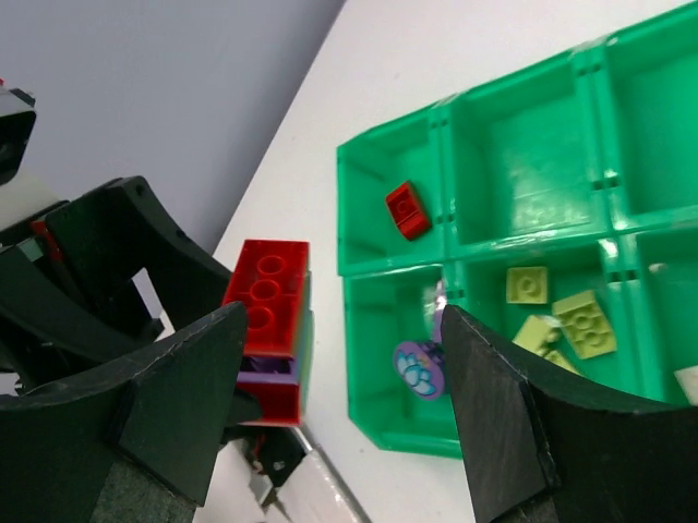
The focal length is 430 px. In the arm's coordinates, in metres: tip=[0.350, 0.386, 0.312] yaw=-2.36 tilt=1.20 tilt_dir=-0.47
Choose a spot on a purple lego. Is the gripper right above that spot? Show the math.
Purple lego: at (418, 360)
Going straight down, the gripper lands at: (554, 333)
Gap right in the picture ≈ -0.126 m
Gap up in the picture ≈ -0.022 m
Picture right, in the arm's axes = (cos(yaw), sin(yaw)) = (cos(-2.36), sin(-2.36)) = (-0.710, -0.704)
Picture up, in the arm's axes = (-sin(yaw), cos(yaw)) = (0.704, -0.710)
Move = gap right × picture right + gap up × picture up = -0.126 × (-0.710, -0.704) + (-0.022) × (0.704, -0.710) = (0.074, 0.104) m
New position = tip + move = (0.350, 0.386) + (0.074, 0.104) = (0.424, 0.490) m
Length of the move = √(0.074² + 0.104²) = 0.128 m
Lined up (within 0.02 m)? 0.128 ≥ 0.02, so no
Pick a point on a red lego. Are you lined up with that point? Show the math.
Red lego: at (410, 218)
Going straight down, the gripper lands at: (554, 333)
Gap right in the picture ≈ -0.132 m
Gap up in the picture ≈ 0.124 m
Picture right, in the arm's axes = (cos(yaw), sin(yaw)) = (cos(-2.36), sin(-2.36)) = (-0.710, -0.704)
Picture up, in the arm's axes = (-sin(yaw), cos(yaw)) = (0.704, -0.710)
Move = gap right × picture right + gap up × picture up = -0.132 × (-0.710, -0.704) + 0.124 × (0.704, -0.710) = (0.181, 0.005) m
New position = tip + move = (0.350, 0.386) + (0.181, 0.005) = (0.531, 0.391) m
Length of the move = √(0.181² + 0.005²) = 0.181 m
Lined up (within 0.02 m)? 0.181 ≥ 0.02, so no
